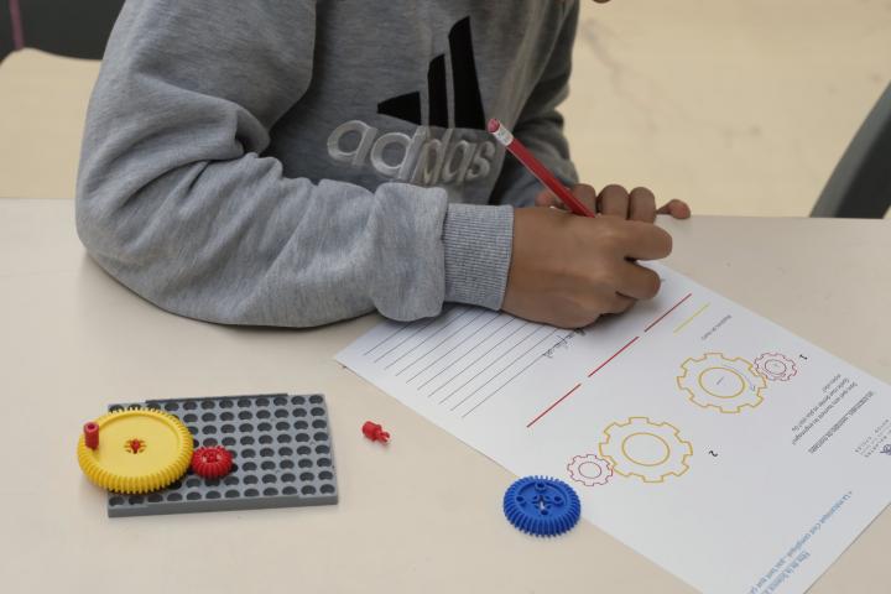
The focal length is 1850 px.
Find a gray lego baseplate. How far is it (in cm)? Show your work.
Pixel: (256, 451)
Edge pixels: (110, 493), (331, 438)
Span in the image = sqrt((331 - 110)**2 + (493 - 438)**2) = 228 px
Actual span ~ 12.8 cm
Depth = focal length * actual span / span in the image = 1850 * 12.8 / 228 = 103.9 cm
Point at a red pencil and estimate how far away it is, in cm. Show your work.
Pixel: (537, 168)
Edge pixels: (489, 121), (595, 215)
Span in the image = sqrt((595 - 489)**2 + (215 - 121)**2) = 142 px
Actual span ~ 9.0 cm
Depth = focal length * actual span / span in the image = 1850 * 9.0 / 142 = 117.3 cm
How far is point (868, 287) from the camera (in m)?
1.25
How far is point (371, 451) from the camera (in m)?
1.06
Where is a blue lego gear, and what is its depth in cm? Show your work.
Pixel: (542, 506)
Edge pixels: (504, 500), (581, 512)
Span in the image = sqrt((581 - 504)**2 + (512 - 500)**2) = 78 px
Actual span ~ 4.3 cm
Depth = focal length * actual span / span in the image = 1850 * 4.3 / 78 = 102.0 cm
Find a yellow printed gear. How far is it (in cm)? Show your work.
Pixel: (136, 452)
Edge pixels: (78, 462), (191, 442)
Span in the image = sqrt((191 - 78)**2 + (462 - 442)**2) = 115 px
Actual span ~ 6.3 cm
Depth = focal length * actual span / span in the image = 1850 * 6.3 / 115 = 101.3 cm
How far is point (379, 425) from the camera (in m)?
1.08
